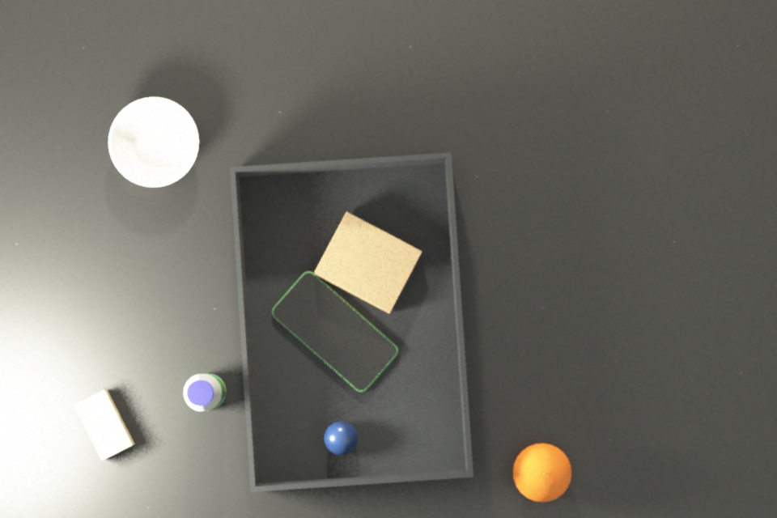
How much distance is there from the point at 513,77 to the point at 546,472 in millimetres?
478

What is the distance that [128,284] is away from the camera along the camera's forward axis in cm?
277.5

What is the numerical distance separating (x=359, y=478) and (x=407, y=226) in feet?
1.015

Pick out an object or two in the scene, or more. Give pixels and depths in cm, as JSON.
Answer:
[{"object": "ball", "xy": [341, 438], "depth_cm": 272.5}, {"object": "box", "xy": [367, 262], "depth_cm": 274.3}]

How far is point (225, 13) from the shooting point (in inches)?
109.86

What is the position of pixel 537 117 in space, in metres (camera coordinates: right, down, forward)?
(0.179, -0.170, 2.786)

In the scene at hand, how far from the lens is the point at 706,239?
278.0cm

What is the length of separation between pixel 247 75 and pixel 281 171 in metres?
0.131

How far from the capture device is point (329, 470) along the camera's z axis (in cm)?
276.2

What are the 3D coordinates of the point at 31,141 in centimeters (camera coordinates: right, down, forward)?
(-43.0, -14.2, 278.2)

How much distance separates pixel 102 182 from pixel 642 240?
653 mm

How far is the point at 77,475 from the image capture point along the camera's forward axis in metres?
2.764

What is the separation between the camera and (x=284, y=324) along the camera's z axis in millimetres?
2762

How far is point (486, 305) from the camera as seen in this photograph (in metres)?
2.775

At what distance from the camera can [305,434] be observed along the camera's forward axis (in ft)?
9.069
